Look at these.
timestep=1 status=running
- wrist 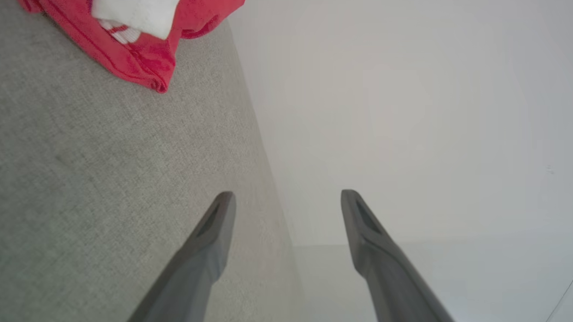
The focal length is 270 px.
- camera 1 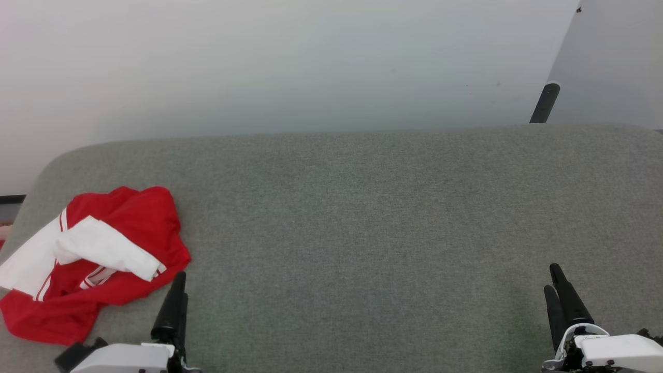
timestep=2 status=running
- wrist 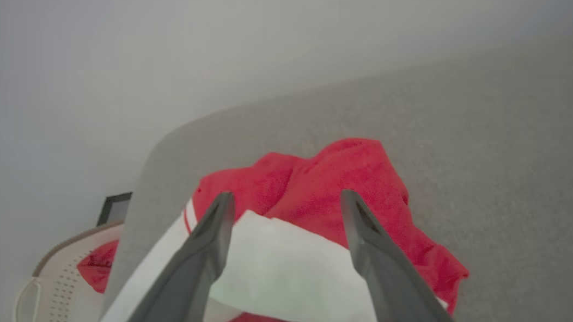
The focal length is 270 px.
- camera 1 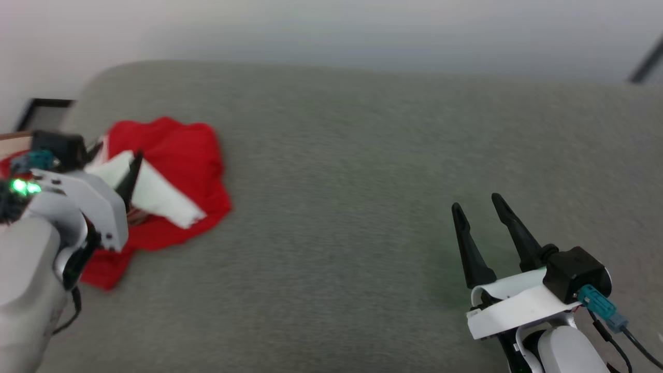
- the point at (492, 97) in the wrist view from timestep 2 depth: 30.4 cm
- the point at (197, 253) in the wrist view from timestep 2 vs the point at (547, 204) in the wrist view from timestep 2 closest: The point at (197, 253) in the wrist view from timestep 2
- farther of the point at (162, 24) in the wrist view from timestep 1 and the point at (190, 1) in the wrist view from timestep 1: The point at (190, 1) in the wrist view from timestep 1
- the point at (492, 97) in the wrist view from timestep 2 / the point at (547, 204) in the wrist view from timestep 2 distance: 14.9 cm
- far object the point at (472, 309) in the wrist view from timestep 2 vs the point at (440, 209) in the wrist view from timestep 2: The point at (440, 209) in the wrist view from timestep 2
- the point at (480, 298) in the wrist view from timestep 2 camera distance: 18.3 cm
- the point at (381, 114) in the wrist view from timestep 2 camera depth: 32.5 cm
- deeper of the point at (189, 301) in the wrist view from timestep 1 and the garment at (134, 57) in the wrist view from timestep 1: The garment at (134, 57) in the wrist view from timestep 1
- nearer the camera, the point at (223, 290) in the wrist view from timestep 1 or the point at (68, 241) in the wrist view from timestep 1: The point at (68, 241) in the wrist view from timestep 1
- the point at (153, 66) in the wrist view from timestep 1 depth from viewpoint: 16.8 cm
